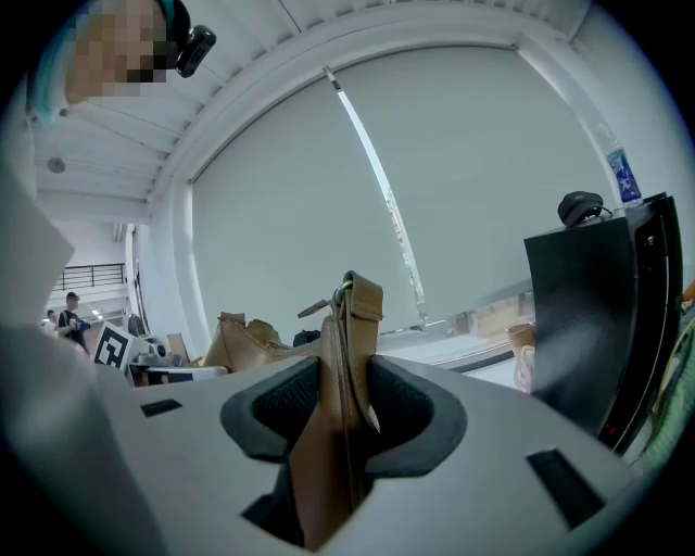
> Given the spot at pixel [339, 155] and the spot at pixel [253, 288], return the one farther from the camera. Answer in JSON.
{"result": "spot at pixel [253, 288]"}
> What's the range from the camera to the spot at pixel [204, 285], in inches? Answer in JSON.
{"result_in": 47.7}
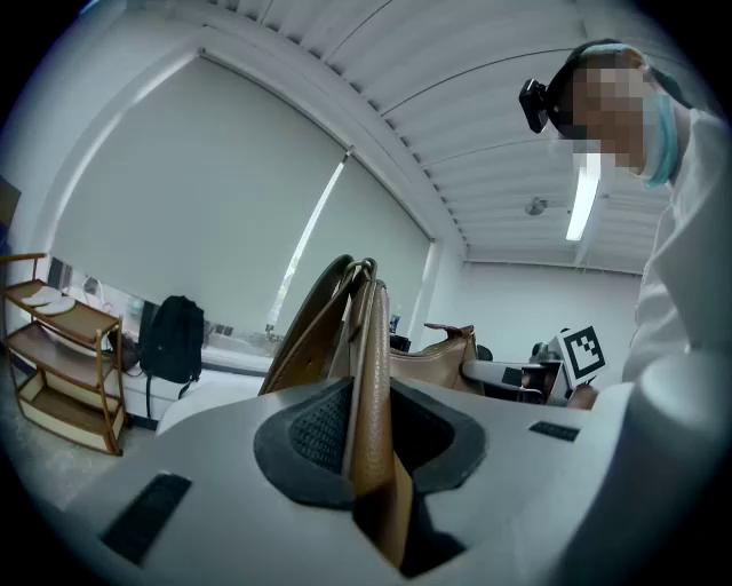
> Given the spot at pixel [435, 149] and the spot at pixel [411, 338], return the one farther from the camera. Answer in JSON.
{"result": "spot at pixel [411, 338]"}
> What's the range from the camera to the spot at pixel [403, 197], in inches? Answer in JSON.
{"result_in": 75.7}
